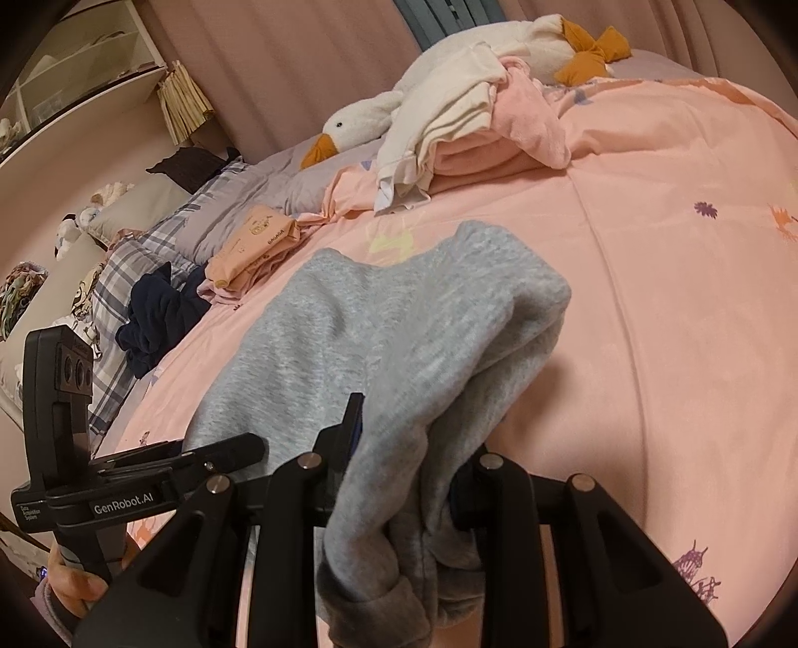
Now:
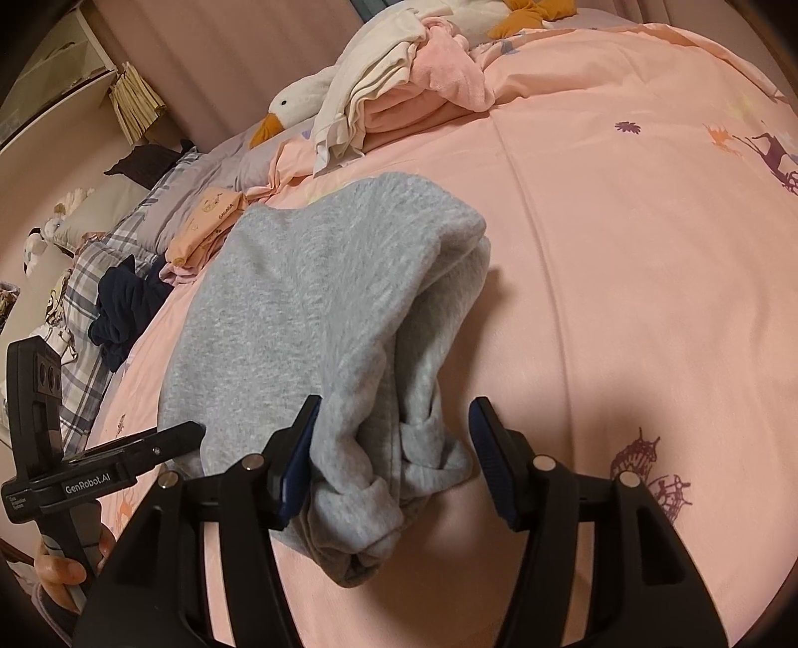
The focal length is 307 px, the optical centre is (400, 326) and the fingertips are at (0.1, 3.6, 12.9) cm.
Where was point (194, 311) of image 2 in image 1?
[251, 345]
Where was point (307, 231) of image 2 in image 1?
[385, 290]
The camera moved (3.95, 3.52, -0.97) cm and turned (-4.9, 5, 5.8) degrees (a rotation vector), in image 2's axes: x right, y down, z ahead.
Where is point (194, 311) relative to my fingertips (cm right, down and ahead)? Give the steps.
Match in image 1: (251, 345)
Lens distortion: too large to triangulate
Estimated depth: about 20.7 cm
Right of the camera: about -16.6 cm
Down from the camera: about -1.3 cm
From the fingertips = (right, down, depth) - fingertips = (-16.6, -1.3, 20.7) - (0.1, 3.6, 12.9) = (-16.7, -4.9, 7.8) cm
Between the fingers? no
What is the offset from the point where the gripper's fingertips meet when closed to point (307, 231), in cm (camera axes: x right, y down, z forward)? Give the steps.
Match in image 1: (385, 290)
Lens distortion: too large to triangulate
Estimated depth: about 20.0 cm
Right of the camera: about -6.5 cm
Down from the camera: about -6.6 cm
From the fingertips = (right, down, depth) - fingertips = (-6.5, -6.6, 20.0) - (0.1, 3.6, 12.9) = (-6.6, -10.2, 7.1) cm
Between the fingers? no
